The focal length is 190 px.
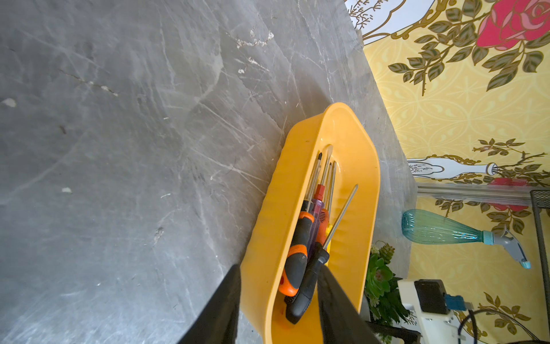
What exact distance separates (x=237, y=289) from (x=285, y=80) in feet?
0.753

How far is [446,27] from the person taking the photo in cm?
36.5

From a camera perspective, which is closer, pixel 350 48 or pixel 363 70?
pixel 350 48

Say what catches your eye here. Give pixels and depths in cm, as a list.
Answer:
- storage box [279,184]: 20.4 cm

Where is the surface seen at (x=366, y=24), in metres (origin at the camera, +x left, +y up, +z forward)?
(-0.192, 0.284, 0.408)

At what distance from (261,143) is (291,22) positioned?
166 mm

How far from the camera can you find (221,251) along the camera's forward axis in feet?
0.607

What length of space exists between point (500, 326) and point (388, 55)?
0.732m

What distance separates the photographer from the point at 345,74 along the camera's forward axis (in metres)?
0.362

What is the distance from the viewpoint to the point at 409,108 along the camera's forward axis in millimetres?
531

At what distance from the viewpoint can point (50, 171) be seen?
0.113m

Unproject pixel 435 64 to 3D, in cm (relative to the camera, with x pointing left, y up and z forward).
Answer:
(-34.9, 21.1, 42.1)

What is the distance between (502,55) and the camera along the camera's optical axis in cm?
36.6

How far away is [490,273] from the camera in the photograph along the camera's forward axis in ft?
1.873

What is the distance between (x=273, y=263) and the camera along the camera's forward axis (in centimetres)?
15.7

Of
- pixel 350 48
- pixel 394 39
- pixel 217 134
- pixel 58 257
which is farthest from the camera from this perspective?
pixel 394 39

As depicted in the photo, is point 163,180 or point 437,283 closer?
point 163,180
